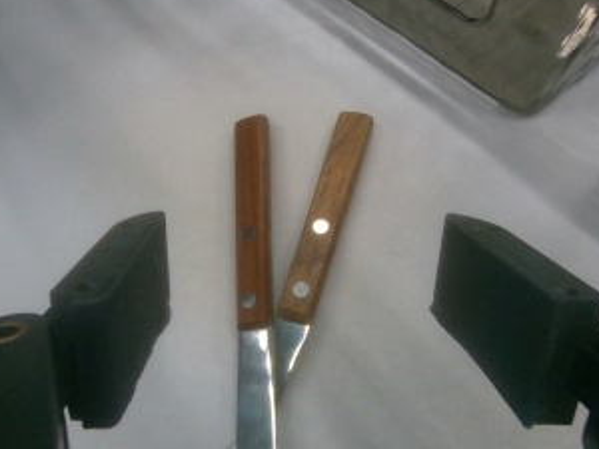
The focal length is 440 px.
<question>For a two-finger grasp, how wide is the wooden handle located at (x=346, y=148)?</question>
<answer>14 mm</answer>
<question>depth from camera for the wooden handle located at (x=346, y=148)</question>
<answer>187 mm</answer>
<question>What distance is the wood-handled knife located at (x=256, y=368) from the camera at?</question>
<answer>150 mm</answer>
